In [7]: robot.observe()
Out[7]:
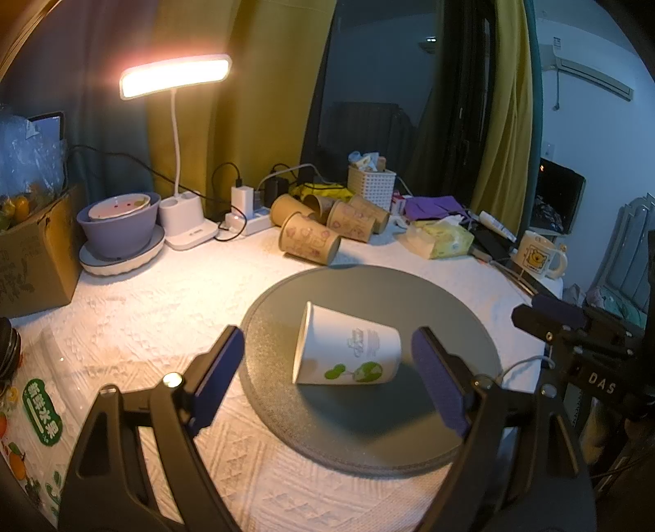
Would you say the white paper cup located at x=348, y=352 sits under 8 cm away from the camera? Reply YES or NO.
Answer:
NO.
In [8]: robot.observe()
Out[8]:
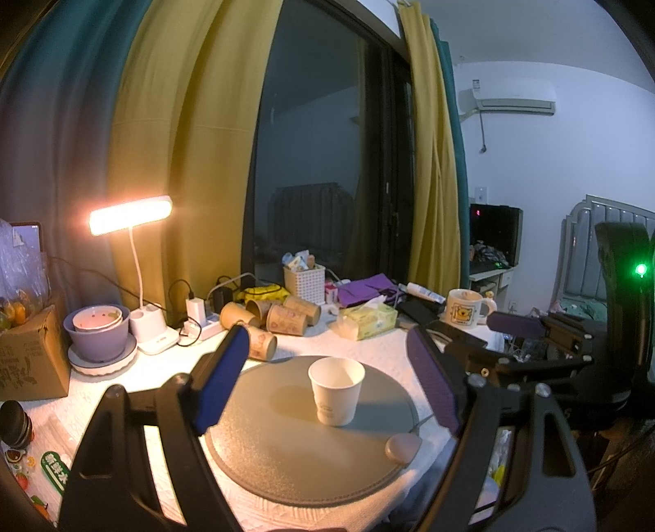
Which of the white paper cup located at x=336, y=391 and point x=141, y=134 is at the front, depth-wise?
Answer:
Pretty sure it's the white paper cup located at x=336, y=391.
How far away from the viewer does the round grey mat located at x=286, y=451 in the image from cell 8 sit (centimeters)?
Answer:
24.6 cm or so.
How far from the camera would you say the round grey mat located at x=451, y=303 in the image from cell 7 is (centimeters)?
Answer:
Looks like 33.8 cm.
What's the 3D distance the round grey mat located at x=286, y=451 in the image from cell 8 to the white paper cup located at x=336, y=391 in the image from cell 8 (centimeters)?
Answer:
Approximately 10.4 cm.
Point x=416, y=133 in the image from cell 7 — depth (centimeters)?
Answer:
The camera is 94.2 cm from point x=416, y=133 in the image from cell 7.
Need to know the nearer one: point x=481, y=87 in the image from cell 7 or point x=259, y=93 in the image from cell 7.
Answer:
Point x=259, y=93 in the image from cell 7, I think.
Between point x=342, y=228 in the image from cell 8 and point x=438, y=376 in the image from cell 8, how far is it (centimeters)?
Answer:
Just about 112.4 cm.
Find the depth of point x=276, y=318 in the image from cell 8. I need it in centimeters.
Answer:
Close to 55.2 cm.
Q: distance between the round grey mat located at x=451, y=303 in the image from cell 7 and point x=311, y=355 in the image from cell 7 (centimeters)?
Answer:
Best guess: 25.6 cm.
